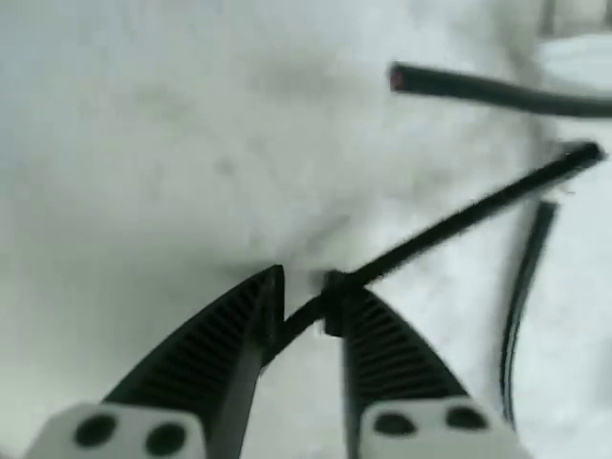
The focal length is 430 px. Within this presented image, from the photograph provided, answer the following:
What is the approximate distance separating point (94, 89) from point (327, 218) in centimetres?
7.5

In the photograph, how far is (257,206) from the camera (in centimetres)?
13.0

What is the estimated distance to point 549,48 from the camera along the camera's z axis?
0.112 metres

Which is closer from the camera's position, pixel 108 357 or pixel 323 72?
pixel 323 72

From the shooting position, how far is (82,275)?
0.460 ft

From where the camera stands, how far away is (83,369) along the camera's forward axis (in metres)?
0.153

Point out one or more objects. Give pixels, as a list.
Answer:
- black cord [449,222]

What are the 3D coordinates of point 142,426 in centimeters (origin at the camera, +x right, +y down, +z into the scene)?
(-2.6, 3.3, 7.2)

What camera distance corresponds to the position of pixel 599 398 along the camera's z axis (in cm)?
14.9

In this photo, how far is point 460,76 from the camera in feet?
0.350

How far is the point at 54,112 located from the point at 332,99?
0.078 metres

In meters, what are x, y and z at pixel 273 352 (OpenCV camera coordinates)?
(-0.008, 0.037, 0.126)

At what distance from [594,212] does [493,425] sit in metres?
0.083

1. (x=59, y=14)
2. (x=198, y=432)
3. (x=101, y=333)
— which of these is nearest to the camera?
(x=198, y=432)

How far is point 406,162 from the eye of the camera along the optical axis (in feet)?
0.407

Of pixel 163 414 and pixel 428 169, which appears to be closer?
pixel 163 414

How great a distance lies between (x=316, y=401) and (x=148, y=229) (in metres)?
0.083

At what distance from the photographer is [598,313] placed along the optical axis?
13.8 centimetres
